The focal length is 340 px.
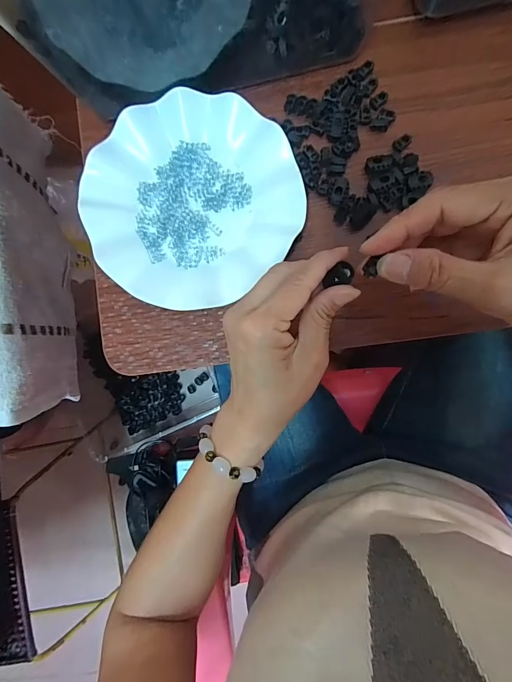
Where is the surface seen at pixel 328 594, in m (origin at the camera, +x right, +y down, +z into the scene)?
(0.047, 0.164, 0.221)

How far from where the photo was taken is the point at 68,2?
9.49 inches

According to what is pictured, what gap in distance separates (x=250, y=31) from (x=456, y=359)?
40.1 centimetres

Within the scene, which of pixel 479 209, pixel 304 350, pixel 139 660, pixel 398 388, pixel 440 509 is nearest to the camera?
pixel 479 209

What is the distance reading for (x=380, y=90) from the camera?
0.301 meters

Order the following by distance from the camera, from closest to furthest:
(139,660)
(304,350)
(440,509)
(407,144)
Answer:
(304,350)
(139,660)
(407,144)
(440,509)

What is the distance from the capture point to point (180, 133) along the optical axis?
11.83 inches

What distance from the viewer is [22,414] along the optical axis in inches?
14.23

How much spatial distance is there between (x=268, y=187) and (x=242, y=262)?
2.76 inches

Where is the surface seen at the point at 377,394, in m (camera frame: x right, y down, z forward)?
(0.180, 0.079, 0.504)

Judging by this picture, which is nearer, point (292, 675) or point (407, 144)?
point (292, 675)

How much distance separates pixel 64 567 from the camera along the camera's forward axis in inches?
29.83

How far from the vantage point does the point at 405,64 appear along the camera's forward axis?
29.7cm

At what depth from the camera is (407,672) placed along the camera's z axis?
18.1 centimetres

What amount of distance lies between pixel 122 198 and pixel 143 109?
0.076m

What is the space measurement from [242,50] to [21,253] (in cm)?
30.2

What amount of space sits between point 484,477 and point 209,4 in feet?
1.756

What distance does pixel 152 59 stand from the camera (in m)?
0.272

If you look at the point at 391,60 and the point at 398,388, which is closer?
the point at 391,60

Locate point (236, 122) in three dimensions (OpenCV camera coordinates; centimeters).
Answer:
(-1.7, -19.0, 29.7)

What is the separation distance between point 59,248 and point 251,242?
30.2 centimetres

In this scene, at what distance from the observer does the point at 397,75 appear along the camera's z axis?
299mm

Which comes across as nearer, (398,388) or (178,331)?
(178,331)
